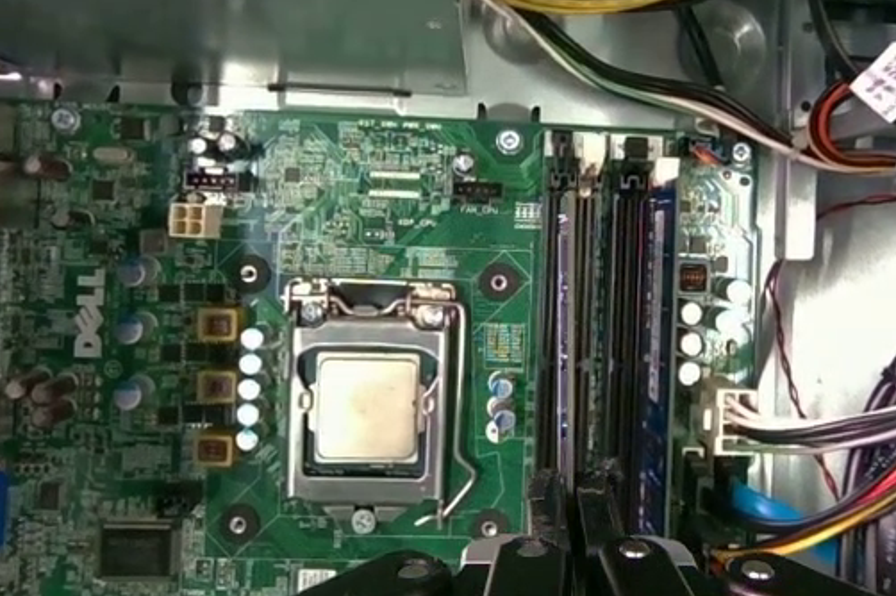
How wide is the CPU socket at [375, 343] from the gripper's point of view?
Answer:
4.7 cm.
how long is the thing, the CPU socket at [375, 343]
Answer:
6.7 cm.
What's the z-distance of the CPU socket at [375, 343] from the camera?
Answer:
21.0 cm.
